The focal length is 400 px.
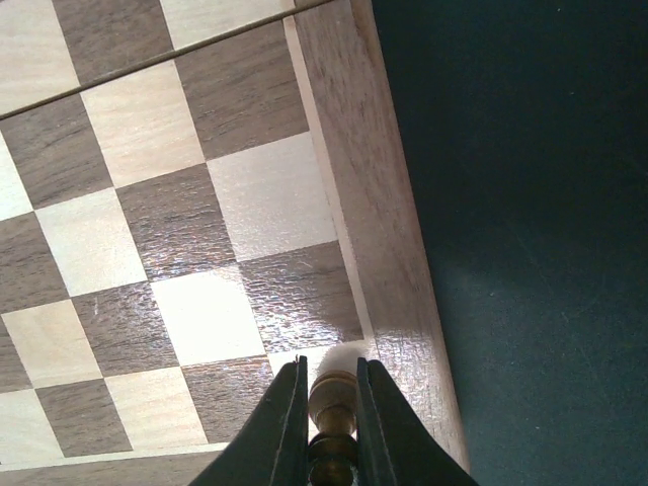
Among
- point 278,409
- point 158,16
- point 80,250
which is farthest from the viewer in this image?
point 80,250

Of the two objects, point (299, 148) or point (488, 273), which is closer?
point (299, 148)

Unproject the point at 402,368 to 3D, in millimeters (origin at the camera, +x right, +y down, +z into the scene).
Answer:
(24, 36, 114)

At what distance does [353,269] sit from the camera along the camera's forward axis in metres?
0.110

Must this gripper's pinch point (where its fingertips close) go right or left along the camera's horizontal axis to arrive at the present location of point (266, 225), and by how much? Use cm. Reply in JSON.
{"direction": "left", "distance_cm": 1.8}

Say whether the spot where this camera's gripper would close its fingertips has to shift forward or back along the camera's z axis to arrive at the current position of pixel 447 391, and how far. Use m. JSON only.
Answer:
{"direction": "forward", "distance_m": 0.019}

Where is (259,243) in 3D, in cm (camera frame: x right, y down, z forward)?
(-1.7, 0.0, 11.3)

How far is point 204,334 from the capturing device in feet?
0.405

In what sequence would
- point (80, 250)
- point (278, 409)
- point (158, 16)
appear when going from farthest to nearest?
1. point (80, 250)
2. point (158, 16)
3. point (278, 409)

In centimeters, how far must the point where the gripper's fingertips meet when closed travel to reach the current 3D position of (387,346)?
2.5

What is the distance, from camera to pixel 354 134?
0.331 feet

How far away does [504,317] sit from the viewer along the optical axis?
0.130 m

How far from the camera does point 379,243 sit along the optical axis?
10.7 cm

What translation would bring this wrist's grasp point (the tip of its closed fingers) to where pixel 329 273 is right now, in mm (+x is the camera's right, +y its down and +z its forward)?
(0, -25, 16)

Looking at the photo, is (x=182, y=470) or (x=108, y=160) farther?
(x=182, y=470)

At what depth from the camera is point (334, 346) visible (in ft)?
0.382

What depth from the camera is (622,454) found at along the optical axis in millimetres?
135

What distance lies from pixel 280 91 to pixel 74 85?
0.199 feet

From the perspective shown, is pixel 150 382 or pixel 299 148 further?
pixel 150 382

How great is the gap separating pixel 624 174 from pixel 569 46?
0.040 meters

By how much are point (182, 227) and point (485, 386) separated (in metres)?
0.114

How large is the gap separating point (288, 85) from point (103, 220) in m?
0.069

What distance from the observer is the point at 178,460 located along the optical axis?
139 millimetres

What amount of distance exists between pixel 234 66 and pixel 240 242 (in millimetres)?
47

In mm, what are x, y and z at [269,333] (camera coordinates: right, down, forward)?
(-15, 27, 119)

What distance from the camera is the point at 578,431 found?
0.135m

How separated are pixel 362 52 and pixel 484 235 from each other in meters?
0.067
